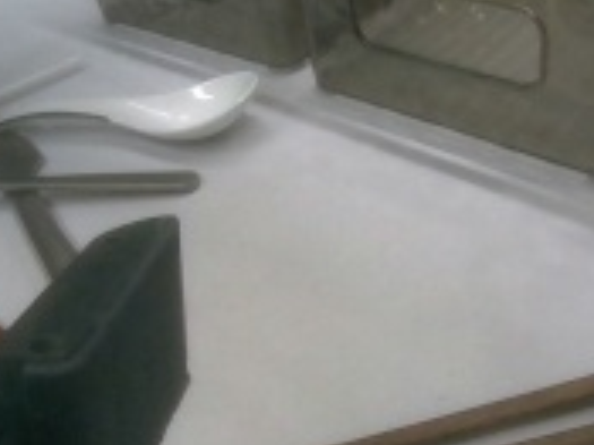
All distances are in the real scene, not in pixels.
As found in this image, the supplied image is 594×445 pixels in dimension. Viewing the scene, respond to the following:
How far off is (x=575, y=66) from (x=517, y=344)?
9.6 centimetres

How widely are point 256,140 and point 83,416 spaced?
0.256 metres

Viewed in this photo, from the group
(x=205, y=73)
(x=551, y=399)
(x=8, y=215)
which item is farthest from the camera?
(x=205, y=73)

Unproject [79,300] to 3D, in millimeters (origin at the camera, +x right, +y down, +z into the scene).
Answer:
(-22, 8, 78)

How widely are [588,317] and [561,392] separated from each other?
0.105 ft

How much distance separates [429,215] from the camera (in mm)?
266

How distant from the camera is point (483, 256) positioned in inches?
9.69

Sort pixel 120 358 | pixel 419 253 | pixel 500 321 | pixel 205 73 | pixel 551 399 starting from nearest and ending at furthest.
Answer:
pixel 120 358 < pixel 551 399 < pixel 500 321 < pixel 419 253 < pixel 205 73

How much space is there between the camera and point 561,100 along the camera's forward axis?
0.251 m

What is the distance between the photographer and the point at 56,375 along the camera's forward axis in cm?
6.7

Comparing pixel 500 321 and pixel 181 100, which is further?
pixel 181 100

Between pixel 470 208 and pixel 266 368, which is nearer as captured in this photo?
pixel 266 368

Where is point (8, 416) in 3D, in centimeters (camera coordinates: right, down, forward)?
(-2.6, 1.7, 6.8)

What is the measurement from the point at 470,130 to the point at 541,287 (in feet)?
0.264

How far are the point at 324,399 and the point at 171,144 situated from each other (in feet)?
0.509

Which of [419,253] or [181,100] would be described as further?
[181,100]

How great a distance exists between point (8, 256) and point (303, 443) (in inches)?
5.79

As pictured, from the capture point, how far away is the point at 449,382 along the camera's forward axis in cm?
21.2

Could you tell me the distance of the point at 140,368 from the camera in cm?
8.3

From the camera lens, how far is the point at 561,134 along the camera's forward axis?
259 mm

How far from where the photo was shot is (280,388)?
0.725 ft

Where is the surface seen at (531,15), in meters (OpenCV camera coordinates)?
(0.077, -0.068, 0.237)

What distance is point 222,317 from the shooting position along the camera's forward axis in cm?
24.7
